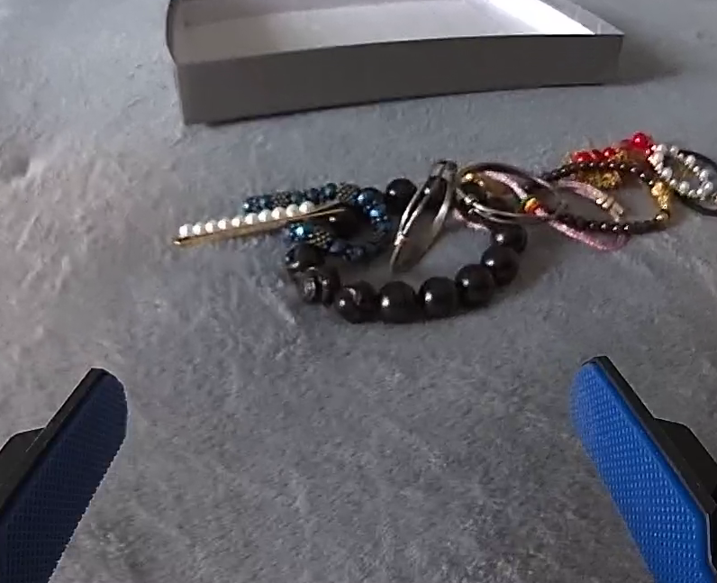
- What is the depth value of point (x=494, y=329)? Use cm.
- 18.7 cm.
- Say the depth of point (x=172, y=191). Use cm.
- 24.4 cm.
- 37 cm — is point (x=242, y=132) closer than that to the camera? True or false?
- True.
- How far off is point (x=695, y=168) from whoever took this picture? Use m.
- 0.262 m.
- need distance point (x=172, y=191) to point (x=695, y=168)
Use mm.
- 276 mm.
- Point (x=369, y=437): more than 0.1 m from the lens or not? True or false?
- True.
